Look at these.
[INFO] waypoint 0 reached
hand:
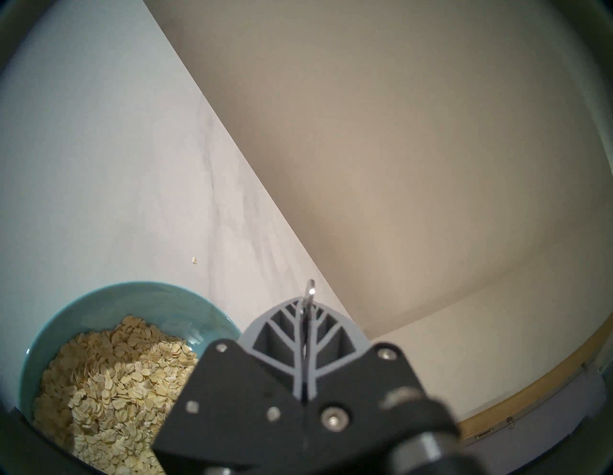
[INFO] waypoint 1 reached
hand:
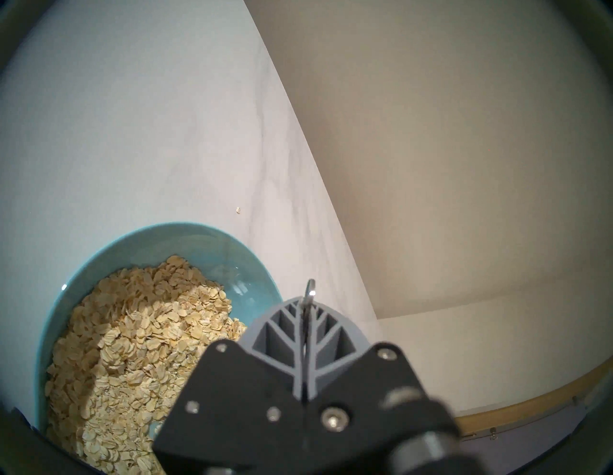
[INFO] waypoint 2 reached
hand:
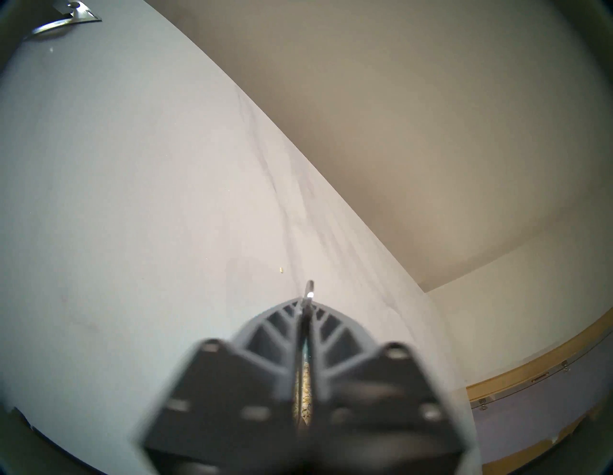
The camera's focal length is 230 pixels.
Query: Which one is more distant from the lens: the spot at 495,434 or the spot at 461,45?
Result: The spot at 495,434.
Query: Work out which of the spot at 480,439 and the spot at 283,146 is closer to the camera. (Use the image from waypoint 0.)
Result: The spot at 283,146.
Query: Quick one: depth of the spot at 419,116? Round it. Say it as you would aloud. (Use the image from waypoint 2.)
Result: Thirty inches.
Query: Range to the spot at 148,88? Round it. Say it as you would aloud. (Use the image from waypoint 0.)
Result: Fourteen inches.
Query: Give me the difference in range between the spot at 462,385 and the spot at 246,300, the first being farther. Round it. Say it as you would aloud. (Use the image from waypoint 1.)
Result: Twenty-eight inches.
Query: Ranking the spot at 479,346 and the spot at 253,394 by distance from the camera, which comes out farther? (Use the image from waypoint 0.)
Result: The spot at 479,346.
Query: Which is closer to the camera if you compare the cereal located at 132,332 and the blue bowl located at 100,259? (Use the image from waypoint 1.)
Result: The blue bowl.
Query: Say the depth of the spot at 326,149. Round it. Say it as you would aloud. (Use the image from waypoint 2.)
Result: Thirty-four inches.
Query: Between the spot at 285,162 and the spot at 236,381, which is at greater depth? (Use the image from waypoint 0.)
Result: The spot at 285,162.
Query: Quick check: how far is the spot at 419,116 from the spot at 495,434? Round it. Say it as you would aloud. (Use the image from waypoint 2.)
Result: Ninety-one inches.
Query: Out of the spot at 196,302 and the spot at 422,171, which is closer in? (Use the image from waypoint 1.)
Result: The spot at 196,302.
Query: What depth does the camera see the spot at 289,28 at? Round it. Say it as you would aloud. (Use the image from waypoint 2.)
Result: Twenty-four inches.
